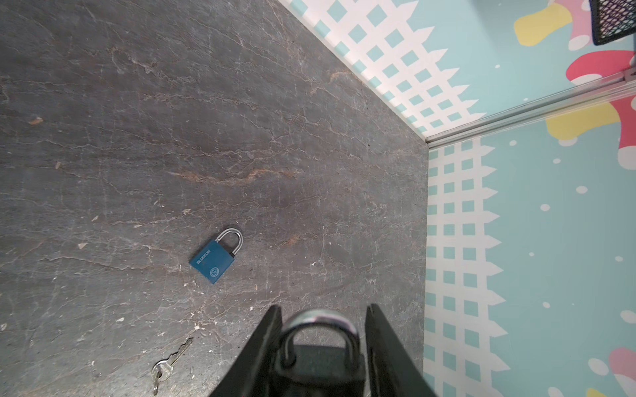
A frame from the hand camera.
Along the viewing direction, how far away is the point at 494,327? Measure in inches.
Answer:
19.3
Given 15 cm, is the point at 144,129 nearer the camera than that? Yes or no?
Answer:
No
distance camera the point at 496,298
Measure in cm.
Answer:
50.4
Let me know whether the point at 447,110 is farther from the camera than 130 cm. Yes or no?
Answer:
No
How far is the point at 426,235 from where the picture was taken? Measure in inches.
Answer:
24.4
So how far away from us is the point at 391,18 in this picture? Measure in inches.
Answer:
17.1
